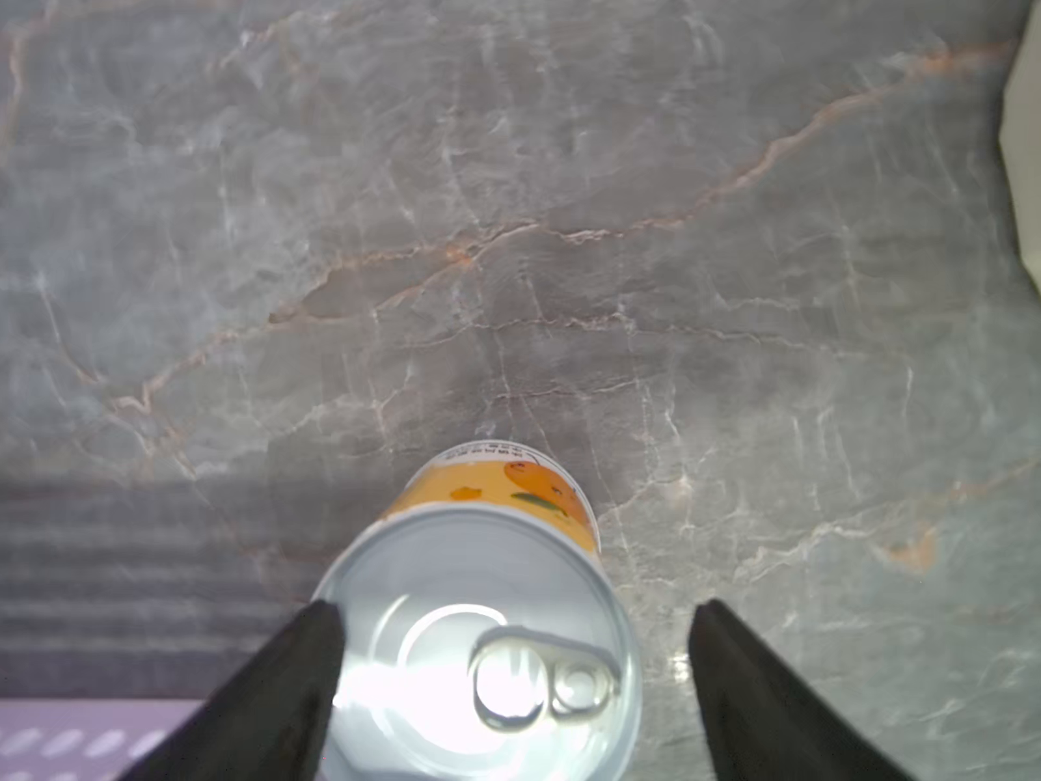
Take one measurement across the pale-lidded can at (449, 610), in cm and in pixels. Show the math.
Real size ≈ 5.9 cm
Endpoints: (340, 610), (624, 610)
Size in pixels = 624 − 340 = 284 px
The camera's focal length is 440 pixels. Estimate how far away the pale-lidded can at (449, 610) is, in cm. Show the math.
Depth = focal length × real size / size in pixels = 440 × 5.9 / 284 = 9.1 cm
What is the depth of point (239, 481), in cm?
15.5
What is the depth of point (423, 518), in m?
0.090
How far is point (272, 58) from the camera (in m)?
0.142
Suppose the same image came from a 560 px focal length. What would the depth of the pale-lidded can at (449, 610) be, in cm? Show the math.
Depth = focal length × real size / size in pixels = 560 × 5.9 / 284 = 11.6 cm
